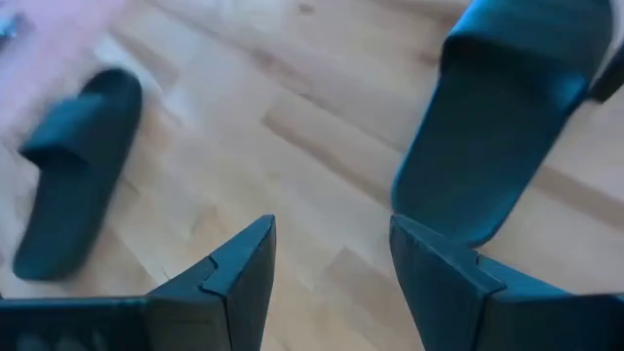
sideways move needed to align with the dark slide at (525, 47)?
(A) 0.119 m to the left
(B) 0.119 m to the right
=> B
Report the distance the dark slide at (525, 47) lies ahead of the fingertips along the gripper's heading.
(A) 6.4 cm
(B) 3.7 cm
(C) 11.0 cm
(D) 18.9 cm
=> C
